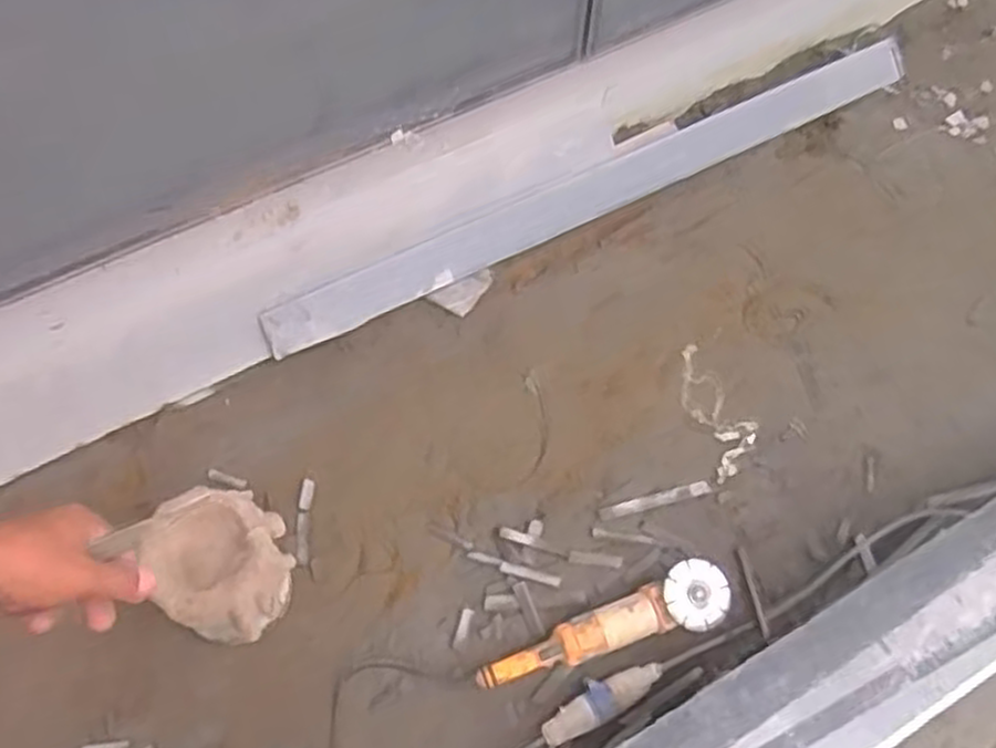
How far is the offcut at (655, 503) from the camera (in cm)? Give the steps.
Endpoints: (599, 516), (710, 486)
True size ≈ 19.2 cm
Size in the image = sqrt((710 - 599)^2 + (516 - 486)^2) = 115 px
Focal length ≈ 850 px
Distance from the camera = focal length * true size / size in the image = 850 * 19.2 / 115 = 141.9 cm
